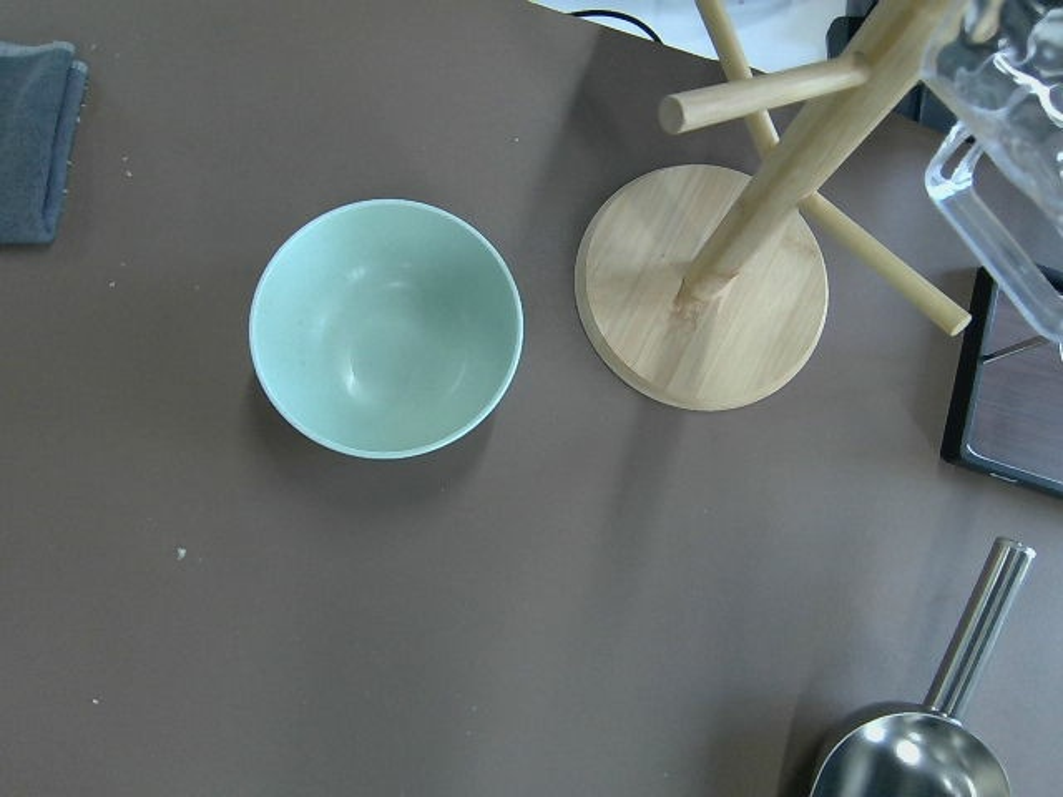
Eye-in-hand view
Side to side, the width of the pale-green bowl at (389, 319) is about 13.3 centimeters.
